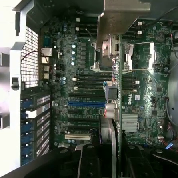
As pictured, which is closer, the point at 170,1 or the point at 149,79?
the point at 170,1

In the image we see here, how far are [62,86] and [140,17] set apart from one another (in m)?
0.249

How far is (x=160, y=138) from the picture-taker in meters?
0.382

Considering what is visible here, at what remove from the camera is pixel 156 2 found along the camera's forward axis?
286mm

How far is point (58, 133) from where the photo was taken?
0.397 meters

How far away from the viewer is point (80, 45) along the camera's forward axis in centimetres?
38.1

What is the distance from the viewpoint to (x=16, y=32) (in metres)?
0.252

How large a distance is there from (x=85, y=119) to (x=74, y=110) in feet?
0.113

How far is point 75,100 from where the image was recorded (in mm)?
390

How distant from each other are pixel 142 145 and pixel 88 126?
148 millimetres

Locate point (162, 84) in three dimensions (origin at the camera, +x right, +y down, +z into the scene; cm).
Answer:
(18.3, -1.2, 37.8)

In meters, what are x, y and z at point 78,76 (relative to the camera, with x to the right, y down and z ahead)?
(-0.024, -0.031, 0.381)

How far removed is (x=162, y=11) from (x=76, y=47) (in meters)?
0.204

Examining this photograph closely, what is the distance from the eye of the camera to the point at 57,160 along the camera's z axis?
9.3cm

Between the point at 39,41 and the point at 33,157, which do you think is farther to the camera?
the point at 39,41

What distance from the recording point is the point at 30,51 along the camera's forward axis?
0.306 metres

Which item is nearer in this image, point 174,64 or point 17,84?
point 17,84
